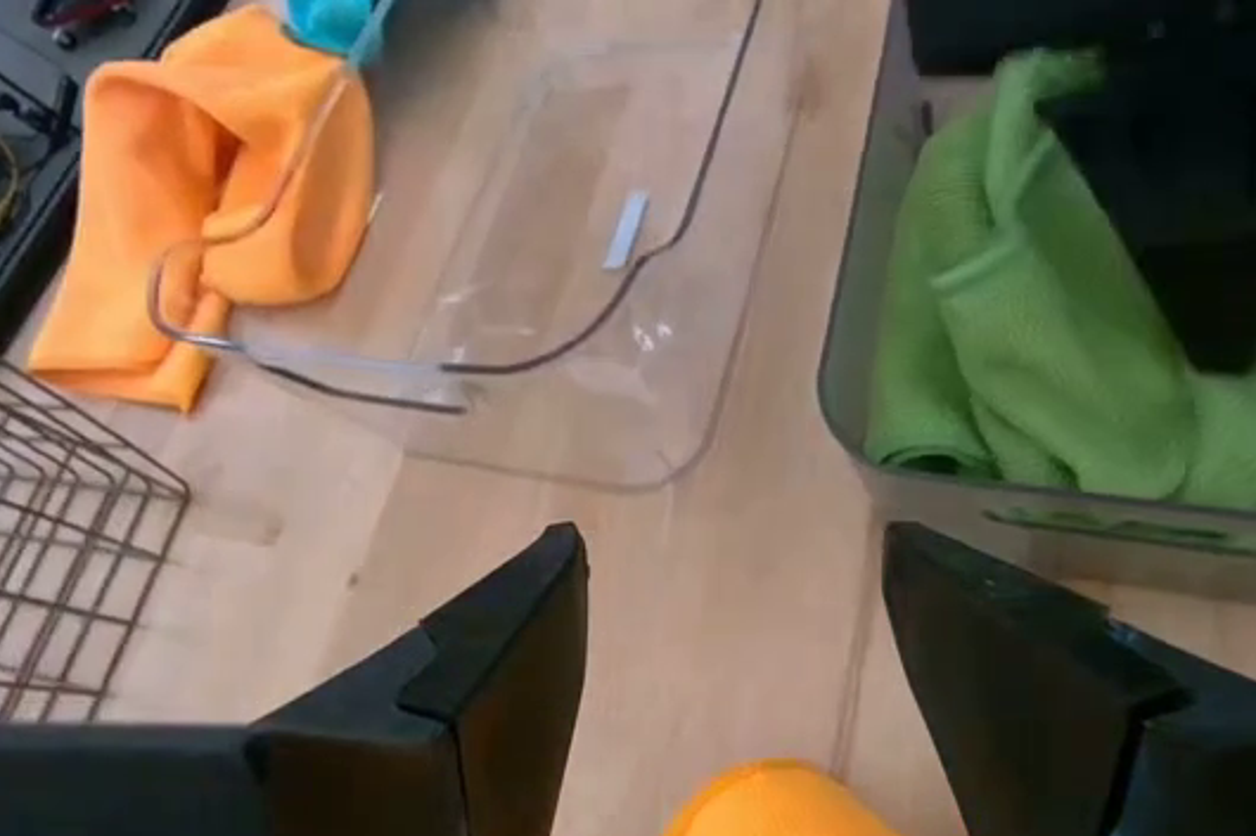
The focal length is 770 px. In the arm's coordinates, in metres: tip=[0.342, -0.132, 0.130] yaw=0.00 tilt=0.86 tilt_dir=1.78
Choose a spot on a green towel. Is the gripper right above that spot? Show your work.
Green towel: pixel (1041, 391)
Spot straight below the gripper: (810, 712)
Gap right in the picture ≈ 0.067 m
Gap up in the picture ≈ 0.063 m
Picture right, in the arm's axes = (cos(yaw), sin(yaw)) = (cos(0.00), sin(0.00)) = (1.000, 0.000)
Picture up, in the arm's axes = (-sin(yaw), cos(yaw)) = (0.000, 1.000)
Move = gap right * picture right + gap up * picture up = 0.067 * (1.000, 0.000) + 0.063 * (0.000, 1.000) = (0.067, 0.063) m
Goal = tip + move = (0.342, -0.132) + (0.067, 0.063) = (0.409, -0.069) m
Length of the move = sqrt(0.067^2 + 0.063^2) = 0.092 m
Lined up (within 0.02 m)? 0.092 >= 0.02, so no
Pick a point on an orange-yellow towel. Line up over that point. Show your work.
Orange-yellow towel: pixel (197, 117)
Spot straight below the gripper: (810, 712)
Gap right in the picture ≈ -0.274 m
Gap up in the picture ≈ 0.286 m
Picture right, in the arm's axes = (cos(yaw), sin(yaw)) = (cos(0.00), sin(0.00)) = (1.000, 0.000)
Picture up, in the arm's axes = (-sin(yaw), cos(yaw)) = (0.000, 1.000)
Move = gap right * picture right + gap up * picture up = -0.274 * (1.000, 0.000) + 0.286 * (0.000, 1.000) = (-0.274, 0.286) m
Goal = tip + move = (0.342, -0.132) + (-0.274, 0.286) = (0.068, 0.154) m
Length of the move = sqrt((-0.274)^2 + 0.286^2) = 0.396 m
Lined up before moving (within 0.02 m)? 0.396 >= 0.02, so no
